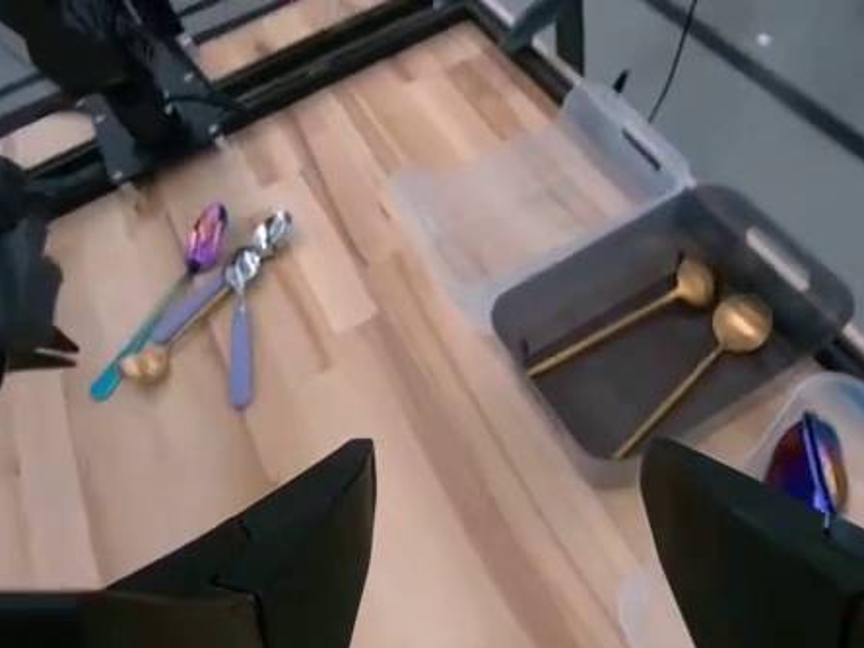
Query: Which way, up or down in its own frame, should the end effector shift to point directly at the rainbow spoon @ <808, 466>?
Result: down
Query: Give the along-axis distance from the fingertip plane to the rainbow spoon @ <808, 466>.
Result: 234 millimetres
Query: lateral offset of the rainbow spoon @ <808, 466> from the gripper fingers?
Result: 202 millimetres to the right
